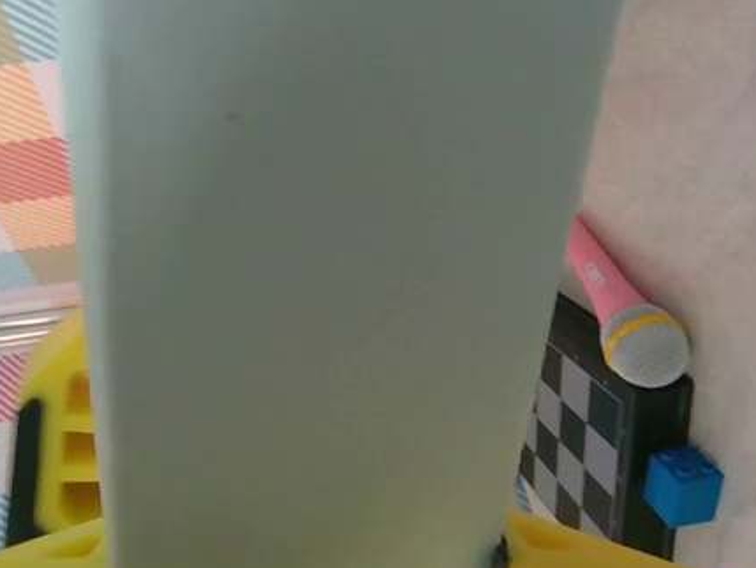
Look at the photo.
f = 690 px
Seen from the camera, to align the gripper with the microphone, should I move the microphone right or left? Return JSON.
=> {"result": "left"}
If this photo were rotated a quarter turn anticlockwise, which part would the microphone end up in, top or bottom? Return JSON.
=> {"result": "top"}
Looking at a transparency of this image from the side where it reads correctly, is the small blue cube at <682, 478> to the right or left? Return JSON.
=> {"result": "right"}
